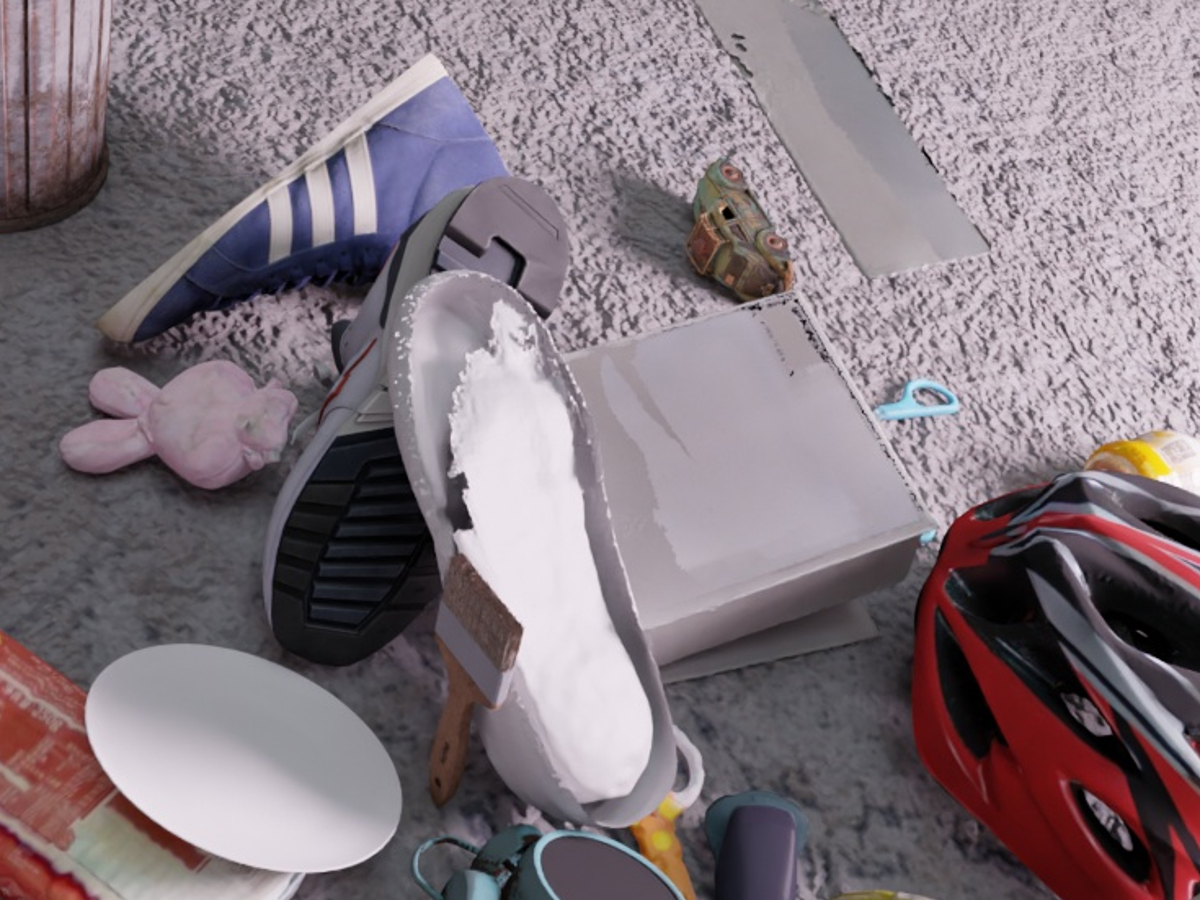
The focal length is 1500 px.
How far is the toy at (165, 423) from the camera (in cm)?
72.4
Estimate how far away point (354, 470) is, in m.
0.686
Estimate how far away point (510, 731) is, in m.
0.614
